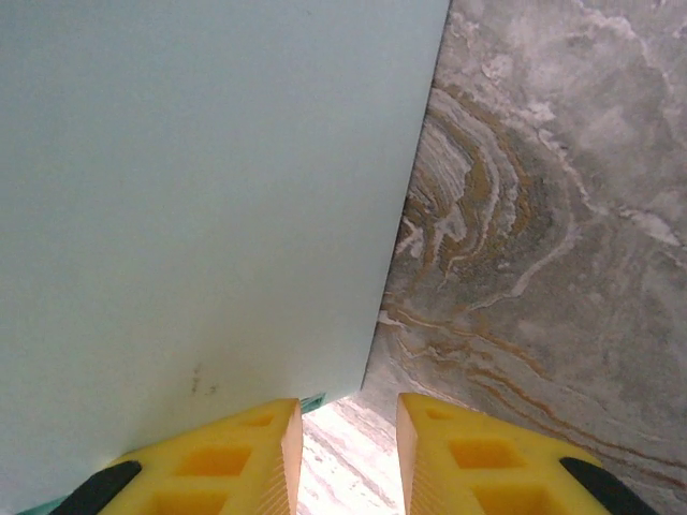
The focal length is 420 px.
- farther item, the point at (482, 63) vs the point at (165, 249): The point at (482, 63).
- the point at (366, 224) depth value: 4.0 inches.
- the point at (260, 270) depth estimate: 3.1 inches.
- distance camera to the point at (541, 368): 3.6 inches.
- range the point at (366, 224) to the point at (165, 249): 2.0 inches.
